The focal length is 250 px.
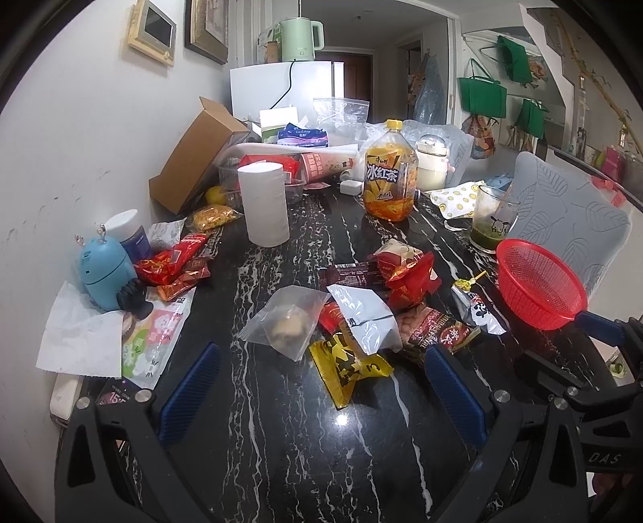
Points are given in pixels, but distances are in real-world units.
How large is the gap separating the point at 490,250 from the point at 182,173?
0.633 m

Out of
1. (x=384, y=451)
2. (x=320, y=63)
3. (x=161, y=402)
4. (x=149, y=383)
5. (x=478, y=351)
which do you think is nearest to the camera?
(x=161, y=402)

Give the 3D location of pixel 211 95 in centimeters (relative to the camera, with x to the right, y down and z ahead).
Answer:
(-46.1, -75.4, 77.5)

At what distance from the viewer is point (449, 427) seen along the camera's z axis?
167 millimetres

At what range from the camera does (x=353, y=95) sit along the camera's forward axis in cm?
311.8

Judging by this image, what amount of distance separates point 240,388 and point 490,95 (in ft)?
7.572

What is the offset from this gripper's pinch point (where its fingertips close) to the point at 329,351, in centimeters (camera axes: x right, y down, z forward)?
(0.8, 3.7, 8.7)

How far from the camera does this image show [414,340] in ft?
0.690

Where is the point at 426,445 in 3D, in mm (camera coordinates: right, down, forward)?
(90, 146, 157)

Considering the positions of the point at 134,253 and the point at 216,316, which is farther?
the point at 134,253

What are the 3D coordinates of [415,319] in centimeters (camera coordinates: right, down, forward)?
(9.3, 4.6, 22.8)

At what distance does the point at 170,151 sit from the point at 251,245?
41.4 cm

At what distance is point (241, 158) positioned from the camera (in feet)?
1.711

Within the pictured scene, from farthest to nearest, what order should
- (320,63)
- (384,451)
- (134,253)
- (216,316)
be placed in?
1. (320,63)
2. (134,253)
3. (216,316)
4. (384,451)

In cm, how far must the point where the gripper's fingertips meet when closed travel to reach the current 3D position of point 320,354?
11.1

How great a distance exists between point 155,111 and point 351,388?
27.30 inches

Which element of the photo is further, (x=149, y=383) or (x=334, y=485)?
(x=149, y=383)

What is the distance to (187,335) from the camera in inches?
10.02

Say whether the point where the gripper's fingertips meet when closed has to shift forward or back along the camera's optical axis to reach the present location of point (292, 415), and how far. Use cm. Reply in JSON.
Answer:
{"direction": "forward", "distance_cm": 5.8}

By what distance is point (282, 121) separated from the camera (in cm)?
66.1

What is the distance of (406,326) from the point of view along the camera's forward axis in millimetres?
226

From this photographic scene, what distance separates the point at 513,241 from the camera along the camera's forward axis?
30.7cm

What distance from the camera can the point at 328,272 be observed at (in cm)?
31.5

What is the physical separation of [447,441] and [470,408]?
15.0cm

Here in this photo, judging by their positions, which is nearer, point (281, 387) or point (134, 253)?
point (281, 387)

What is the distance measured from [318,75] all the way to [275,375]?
1.133 metres

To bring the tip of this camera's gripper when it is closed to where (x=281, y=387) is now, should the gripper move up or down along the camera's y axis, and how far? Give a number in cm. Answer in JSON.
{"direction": "down", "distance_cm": 7.2}
